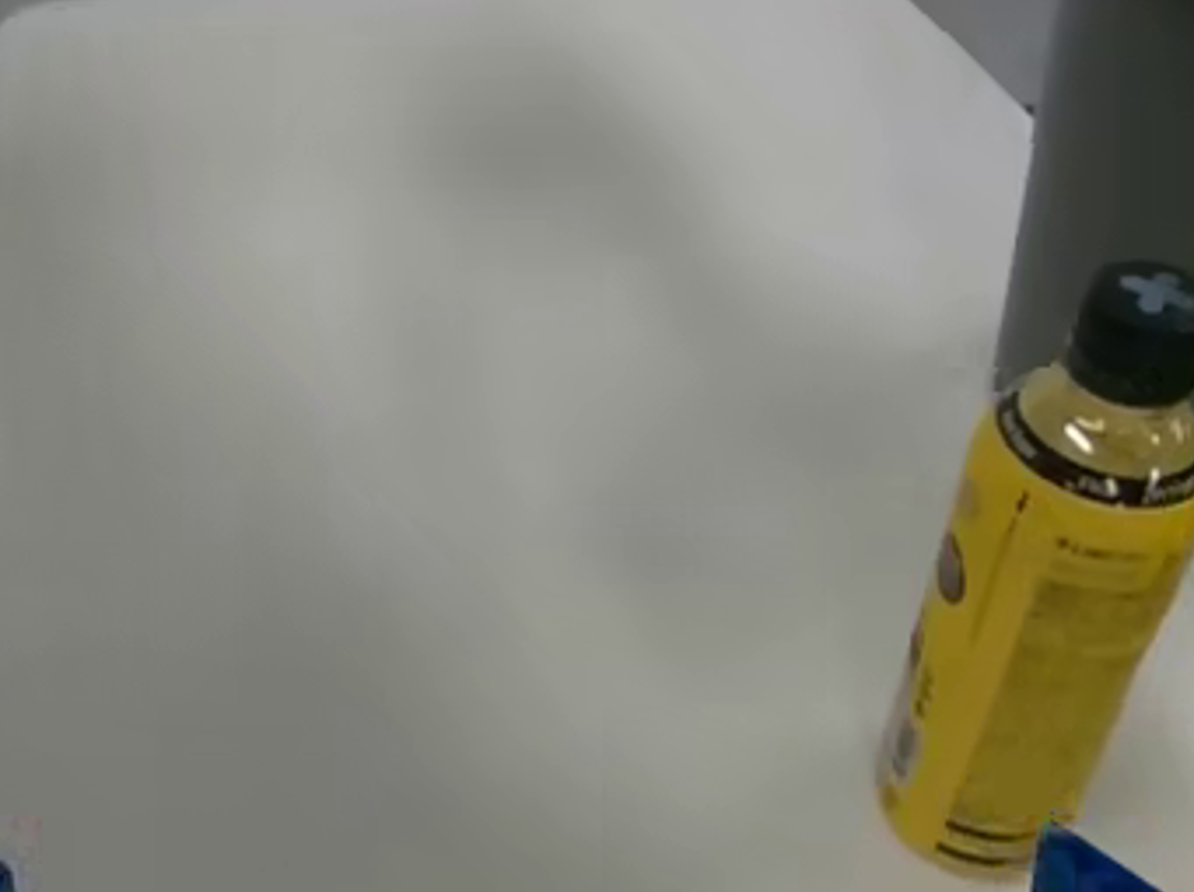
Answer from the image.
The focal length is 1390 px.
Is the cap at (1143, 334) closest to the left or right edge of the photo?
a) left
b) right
b) right
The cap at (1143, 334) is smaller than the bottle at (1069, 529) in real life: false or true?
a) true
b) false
a) true
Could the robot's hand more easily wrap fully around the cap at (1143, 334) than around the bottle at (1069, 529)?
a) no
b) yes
b) yes
